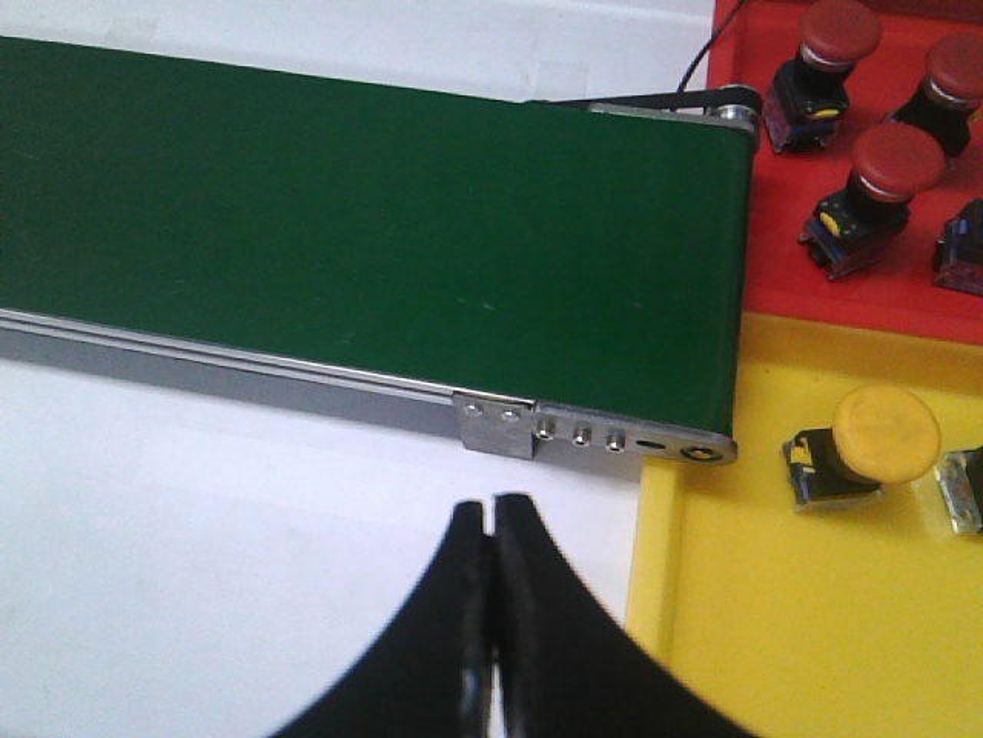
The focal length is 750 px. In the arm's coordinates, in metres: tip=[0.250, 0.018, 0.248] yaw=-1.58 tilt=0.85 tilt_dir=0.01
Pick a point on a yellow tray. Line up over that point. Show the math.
Yellow tray: pixel (814, 623)
Going straight down, the gripper lands at: (522, 687)
Error right in the picture ≈ 0.126 m
Error up in the picture ≈ 0.023 m
Picture right, in the arm's axes = (cos(yaw), sin(yaw)) = (cos(-1.58), sin(-1.58)) = (-0.009, -1.000)
Picture up, in the arm's axes = (-sin(yaw), cos(yaw)) = (1.000, -0.009)
Move = error right × picture right + error up × picture up = 0.126 × (-0.009, -1.000) + 0.023 × (1.000, -0.009) = (0.022, -0.126) m
New position = tip + move = (0.250, 0.018) + (0.022, -0.126) = (0.272, -0.108) m
Length of the move = √(0.022² + (-0.126)²) = 0.128 m
Lined up to begin with (within 0.02 m)? 0.128 ≥ 0.02, so no
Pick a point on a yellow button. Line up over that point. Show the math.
Yellow button: pixel (885, 431)
Going straight down, the gripper lands at: (522, 687)
Error right in the picture ≈ 0.138 m
Error up in the picture ≈ 0.079 m
Picture right, in the arm's axes = (cos(yaw), sin(yaw)) = (cos(-1.58), sin(-1.58)) = (-0.009, -1.000)
Picture up, in the arm's axes = (-sin(yaw), cos(yaw)) = (1.000, -0.009)
Move = error right × picture right + error up × picture up = 0.138 × (-0.009, -1.000) + 0.079 × (1.000, -0.009) = (0.078, -0.139) m
New position = tip + move = (0.250, 0.018) + (0.078, -0.139) = (0.328, -0.121) m
Length of the move = √(0.078² + (-0.139)²) = 0.159 m
Lined up to begin with (within 0.02 m)? 0.159 ≥ 0.02, so no
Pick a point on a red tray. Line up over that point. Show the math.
Red tray: pixel (893, 295)
Going straight down, the gripper lands at: (522, 687)
Error right in the picture ≈ 0.194 m
Error up in the picture ≈ 0.178 m
Picture right, in the arm's axes = (cos(yaw), sin(yaw)) = (cos(-1.58), sin(-1.58)) = (-0.009, -1.000)
Picture up, in the arm's axes = (-sin(yaw), cos(yaw)) = (1.000, -0.009)
Move = error right × picture right + error up × picture up = 0.194 × (-0.009, -1.000) + 0.178 × (1.000, -0.009) = (0.176, -0.196) m
New position = tip + move = (0.250, 0.018) + (0.176, -0.196) = (0.426, -0.178) m
Length of the move = √(0.176² + (-0.196)²) = 0.263 m
Lined up to begin with (within 0.02 m)? 0.263 ≥ 0.02, so no
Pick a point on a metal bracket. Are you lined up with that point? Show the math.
Metal bracket: pixel (493, 423)
Going straight down, the gripper lands at: (522, 687)
Error right in the picture ≈ -0.008 m
Error up in the picture ≈ 0.099 m
Picture right, in the arm's axes = (cos(yaw), sin(yaw)) = (cos(-1.58), sin(-1.58)) = (-0.009, -1.000)
Picture up, in the arm's axes = (-sin(yaw), cos(yaw)) = (1.000, -0.009)
Move = error right × picture right + error up × picture up = -0.008 × (-0.009, -1.000) + 0.099 × (1.000, -0.009) = (0.099, 0.007) m
New position = tip + move = (0.250, 0.018) + (0.099, 0.007) = (0.349, 0.025) m
Length of the move = √(0.099² + 0.007²) = 0.099 m
Lined up (within 0.02 m)? 0.099 ≥ 0.02, so no
